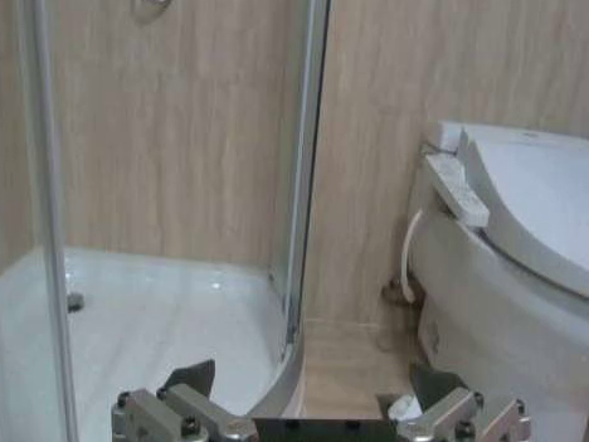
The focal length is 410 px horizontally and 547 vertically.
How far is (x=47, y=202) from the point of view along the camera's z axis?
1.796 feet

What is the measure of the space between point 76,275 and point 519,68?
4.976ft

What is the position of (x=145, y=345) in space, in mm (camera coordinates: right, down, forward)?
(-401, 252, 1099)

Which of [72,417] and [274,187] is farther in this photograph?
[274,187]

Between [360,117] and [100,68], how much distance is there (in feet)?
2.693

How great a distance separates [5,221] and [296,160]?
568 mm

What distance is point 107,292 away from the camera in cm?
126.0

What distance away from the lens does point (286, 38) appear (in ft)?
4.195

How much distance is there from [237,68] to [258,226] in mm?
385

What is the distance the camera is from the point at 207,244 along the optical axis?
138.8 cm

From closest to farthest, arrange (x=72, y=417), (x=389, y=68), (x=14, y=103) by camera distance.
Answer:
1. (x=14, y=103)
2. (x=72, y=417)
3. (x=389, y=68)

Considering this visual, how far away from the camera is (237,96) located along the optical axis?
1.302 m

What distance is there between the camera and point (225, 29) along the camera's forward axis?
4.144ft

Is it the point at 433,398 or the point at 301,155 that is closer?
the point at 433,398

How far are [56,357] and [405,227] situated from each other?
111.7 centimetres

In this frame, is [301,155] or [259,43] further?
[259,43]

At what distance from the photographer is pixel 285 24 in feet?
4.173

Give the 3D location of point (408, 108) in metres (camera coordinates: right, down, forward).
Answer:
(0.376, -0.275, 1.357)

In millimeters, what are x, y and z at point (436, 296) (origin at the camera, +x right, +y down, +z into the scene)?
(413, 165, 1187)

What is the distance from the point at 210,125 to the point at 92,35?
1.300ft

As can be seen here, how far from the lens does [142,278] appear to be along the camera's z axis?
1.326 meters

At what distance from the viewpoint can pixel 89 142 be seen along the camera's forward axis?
1302 millimetres

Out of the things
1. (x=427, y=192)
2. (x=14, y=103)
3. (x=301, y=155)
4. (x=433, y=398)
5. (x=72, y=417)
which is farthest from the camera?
(x=427, y=192)
